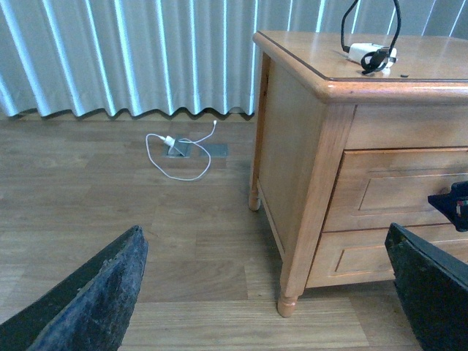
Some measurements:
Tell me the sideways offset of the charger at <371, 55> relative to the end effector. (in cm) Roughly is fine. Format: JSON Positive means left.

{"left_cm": -16}

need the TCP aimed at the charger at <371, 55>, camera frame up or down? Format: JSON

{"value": "up"}

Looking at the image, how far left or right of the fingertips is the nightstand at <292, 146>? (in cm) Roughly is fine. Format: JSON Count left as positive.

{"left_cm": -9}

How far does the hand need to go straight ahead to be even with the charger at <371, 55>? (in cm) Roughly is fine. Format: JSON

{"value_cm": 29}

